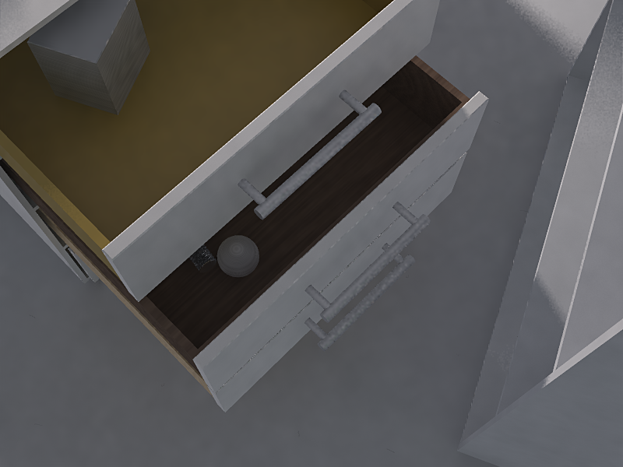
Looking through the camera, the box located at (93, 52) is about 66 cm away.
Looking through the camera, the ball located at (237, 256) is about 75 cm away.
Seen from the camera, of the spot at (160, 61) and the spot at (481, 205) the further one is the spot at (481, 205).
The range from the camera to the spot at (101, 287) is 102 cm.
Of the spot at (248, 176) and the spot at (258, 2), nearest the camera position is the spot at (248, 176).
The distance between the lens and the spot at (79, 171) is 71 cm.
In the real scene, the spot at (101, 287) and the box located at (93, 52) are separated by 43 cm, point to point.
